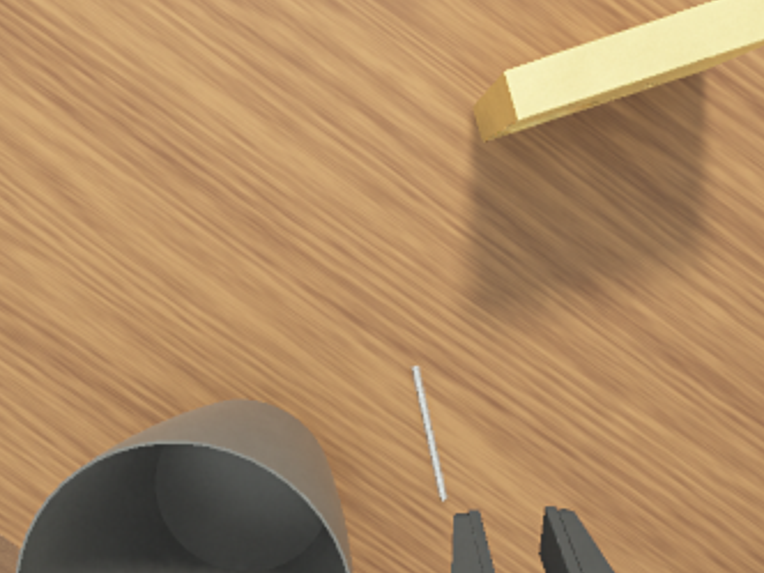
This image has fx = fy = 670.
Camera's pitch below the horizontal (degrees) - 83 degrees
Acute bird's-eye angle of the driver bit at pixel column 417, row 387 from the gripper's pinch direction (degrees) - 80 degrees
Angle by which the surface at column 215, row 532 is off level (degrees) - 0 degrees
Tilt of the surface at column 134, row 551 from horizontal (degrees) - 79 degrees
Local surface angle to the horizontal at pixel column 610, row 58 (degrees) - 0 degrees
